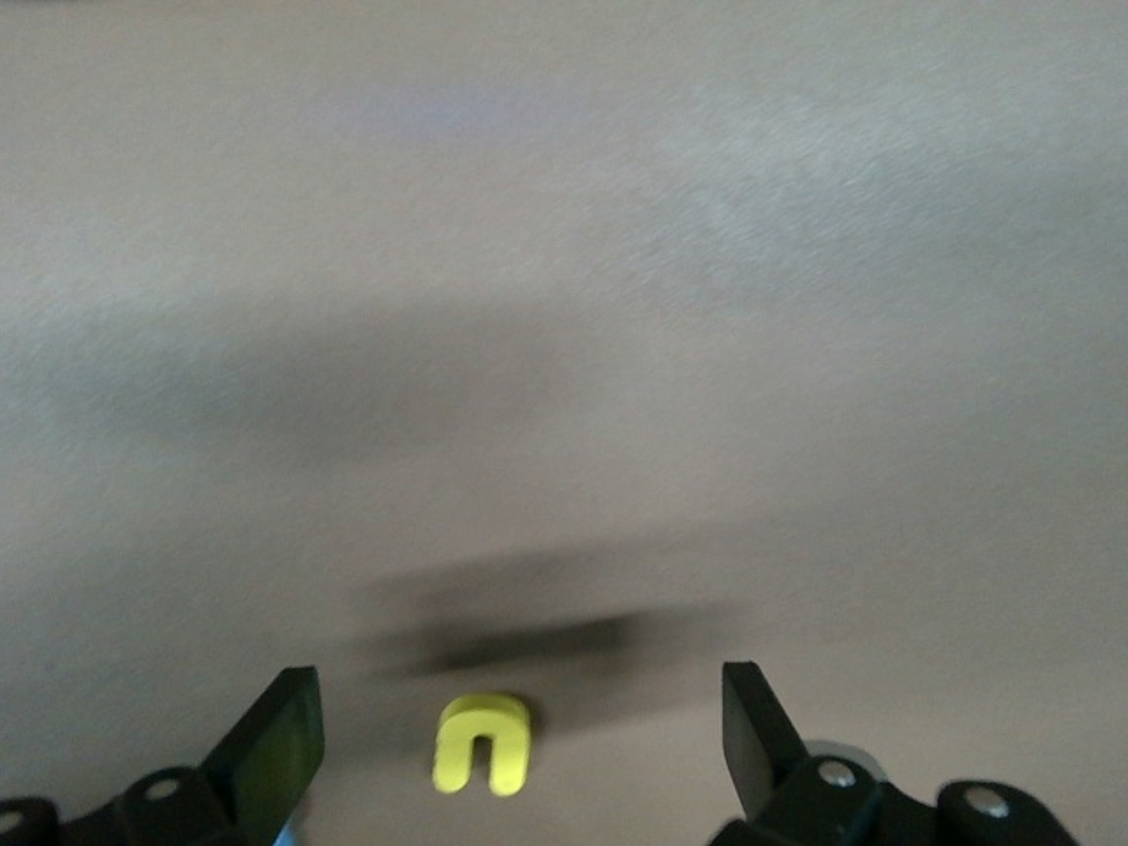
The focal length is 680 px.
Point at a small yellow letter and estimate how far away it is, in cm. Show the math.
Location: (496, 718)
Endpoints: (437, 741), (529, 747)
Apparent size = sqrt((529 - 437)^2 + (747 - 741)^2) = 92 px
True size: about 2.3 cm
Distance = focal length * true size / apparent size = 680 * 2.3 / 92 = 17.0 cm
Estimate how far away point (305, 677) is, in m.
0.14
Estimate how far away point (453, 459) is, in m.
0.17
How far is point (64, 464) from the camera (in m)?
0.16
